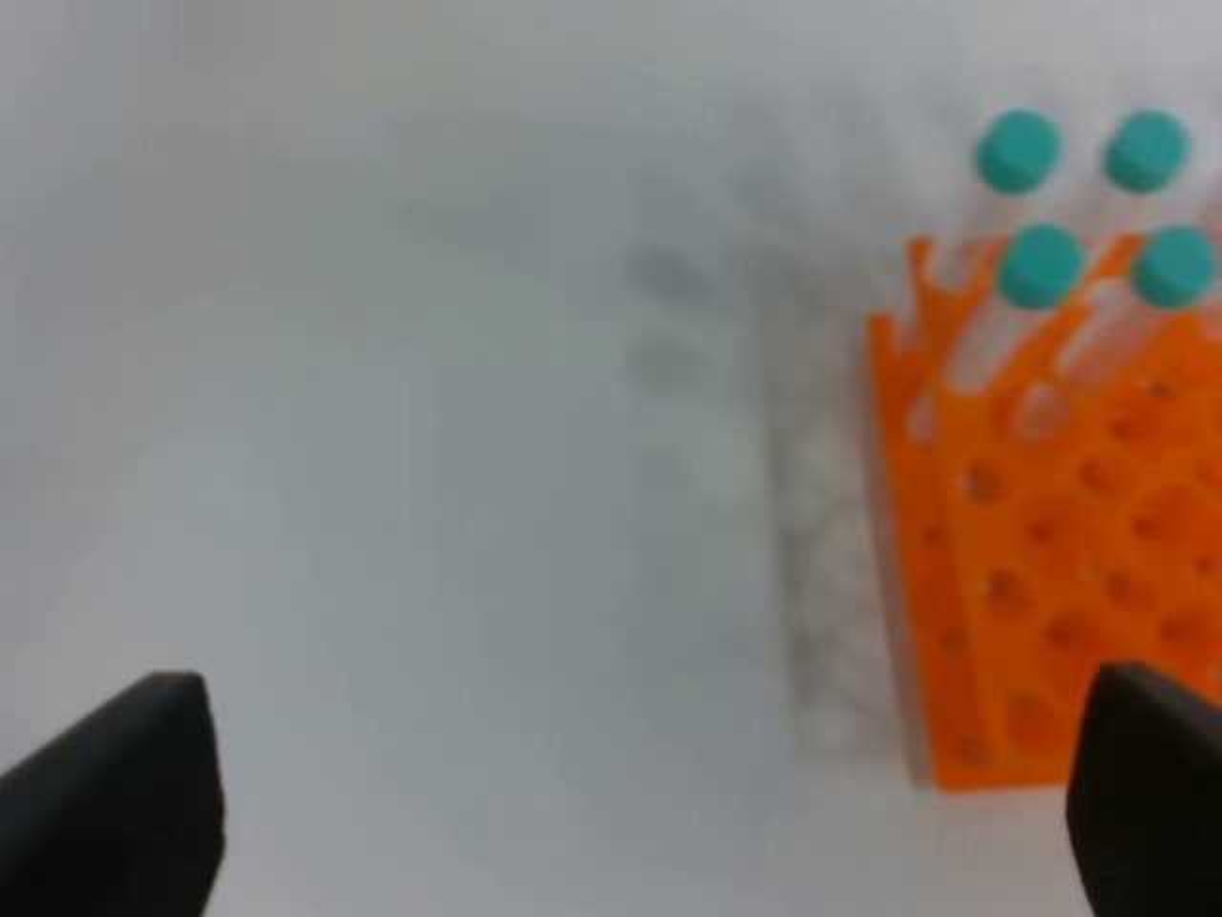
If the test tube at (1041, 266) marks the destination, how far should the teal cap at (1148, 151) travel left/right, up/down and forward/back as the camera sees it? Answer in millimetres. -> left: 31 mm, then down: 31 mm, then back: 9 mm
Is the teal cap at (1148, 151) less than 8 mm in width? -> no
